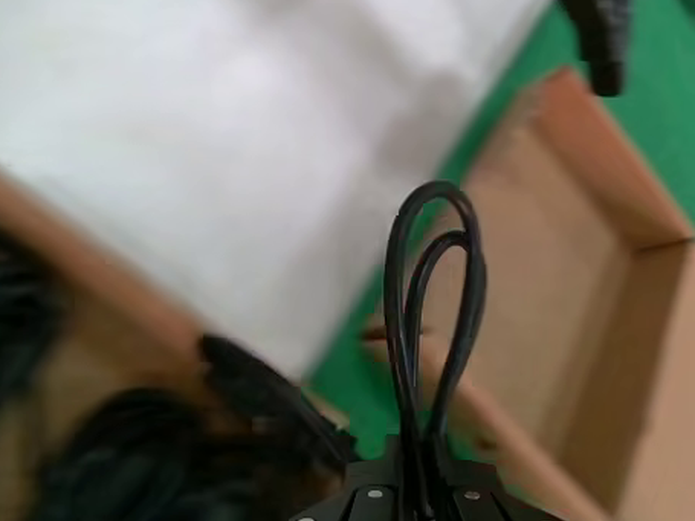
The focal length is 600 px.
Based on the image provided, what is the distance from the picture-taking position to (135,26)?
320 millimetres

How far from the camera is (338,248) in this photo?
1.155 feet

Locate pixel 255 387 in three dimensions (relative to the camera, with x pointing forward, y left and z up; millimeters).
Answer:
(258, 38, -53)

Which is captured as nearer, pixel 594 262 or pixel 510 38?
pixel 594 262

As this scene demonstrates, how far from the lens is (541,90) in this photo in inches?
15.36

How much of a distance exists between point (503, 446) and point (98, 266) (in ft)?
0.719

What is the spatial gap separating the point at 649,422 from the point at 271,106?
30.3cm

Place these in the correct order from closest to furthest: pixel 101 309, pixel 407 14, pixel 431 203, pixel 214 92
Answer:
pixel 101 309 → pixel 214 92 → pixel 431 203 → pixel 407 14

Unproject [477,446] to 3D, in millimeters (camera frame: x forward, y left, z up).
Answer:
(339, -74, -106)

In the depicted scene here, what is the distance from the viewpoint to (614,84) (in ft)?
1.140

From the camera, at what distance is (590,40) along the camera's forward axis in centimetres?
32.5

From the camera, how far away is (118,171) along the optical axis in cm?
29.9

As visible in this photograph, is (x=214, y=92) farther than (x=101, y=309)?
Yes

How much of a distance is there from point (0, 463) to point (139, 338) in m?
0.067

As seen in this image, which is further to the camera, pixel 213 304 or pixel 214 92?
pixel 214 92

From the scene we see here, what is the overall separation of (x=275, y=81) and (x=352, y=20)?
0.084 metres

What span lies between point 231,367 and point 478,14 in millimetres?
365

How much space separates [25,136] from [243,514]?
7.64 inches

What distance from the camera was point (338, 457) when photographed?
264 millimetres

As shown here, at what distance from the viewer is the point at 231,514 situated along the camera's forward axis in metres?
0.258

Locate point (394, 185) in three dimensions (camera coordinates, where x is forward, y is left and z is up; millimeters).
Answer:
(385, -31, 48)

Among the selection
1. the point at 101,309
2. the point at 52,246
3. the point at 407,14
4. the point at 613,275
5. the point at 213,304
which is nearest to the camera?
the point at 52,246

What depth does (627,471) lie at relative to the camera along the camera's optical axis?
1.138ft
